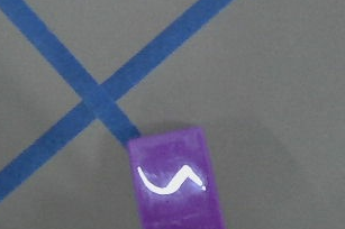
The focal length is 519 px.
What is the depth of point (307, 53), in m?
0.227
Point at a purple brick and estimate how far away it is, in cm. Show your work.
Pixel: (176, 200)
Edges: (138, 205), (215, 190)
Span in pixels = √((215 − 138)² + (205 − 190)²) = 78 px
Physical span ≈ 3.0 cm
Depth = focal length × physical span / span in pixels = 519 × 3.0 / 78 = 20.0 cm
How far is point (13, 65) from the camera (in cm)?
22.4
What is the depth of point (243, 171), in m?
0.228
